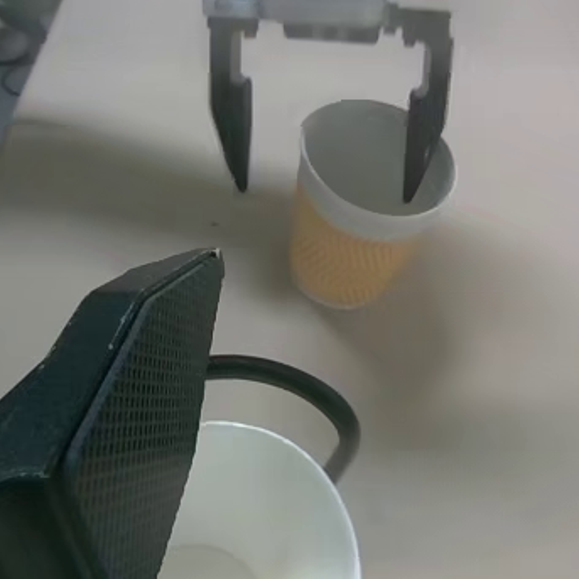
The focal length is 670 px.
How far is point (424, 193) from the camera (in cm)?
30.3
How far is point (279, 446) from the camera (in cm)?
17.9
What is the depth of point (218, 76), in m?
0.268
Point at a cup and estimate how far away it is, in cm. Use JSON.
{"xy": [355, 237], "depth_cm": 28.8}
